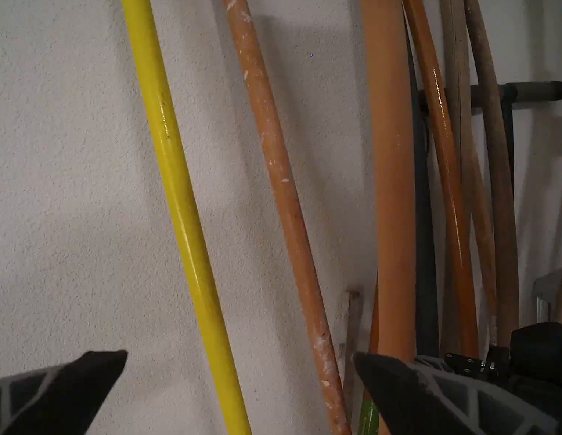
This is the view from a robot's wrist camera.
pixel (346, 55) z distance from camera	0.468 m
depth at the speckled stick @ (261, 106)	0.352 m
Euclidean distance pixel (135, 318) to the speckled stick @ (261, 106)	0.278 m
camera-to-pixel (176, 29) distance	0.374 m
measured depth of pixel (135, 318)	0.399 m
depth reading for pixel (101, 237)	0.369 m
pixel (109, 284) distance from viewpoint	0.380 m
viewer distance to pixel (309, 68)	0.449 m
